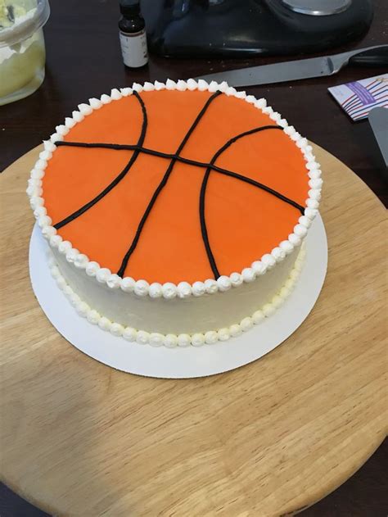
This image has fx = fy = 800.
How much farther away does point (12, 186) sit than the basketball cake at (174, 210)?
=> approx. 13.8 cm
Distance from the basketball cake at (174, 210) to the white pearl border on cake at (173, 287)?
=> approx. 6.3 cm
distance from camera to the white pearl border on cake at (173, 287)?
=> approx. 58.2 cm
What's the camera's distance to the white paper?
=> approx. 64.1 cm
